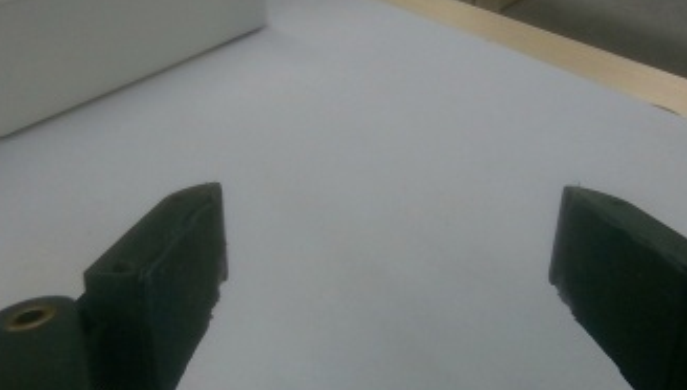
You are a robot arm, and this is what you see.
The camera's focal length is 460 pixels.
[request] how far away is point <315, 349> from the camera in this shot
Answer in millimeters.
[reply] 216 mm, roughly.
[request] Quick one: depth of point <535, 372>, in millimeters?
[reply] Somewhere near 207 mm.
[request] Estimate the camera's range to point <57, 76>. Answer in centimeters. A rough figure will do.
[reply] It's about 33 cm away.
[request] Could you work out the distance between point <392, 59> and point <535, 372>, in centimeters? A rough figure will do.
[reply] They're about 28 cm apart.
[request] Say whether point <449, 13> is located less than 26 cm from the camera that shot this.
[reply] No.
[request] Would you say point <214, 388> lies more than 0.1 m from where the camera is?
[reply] Yes.
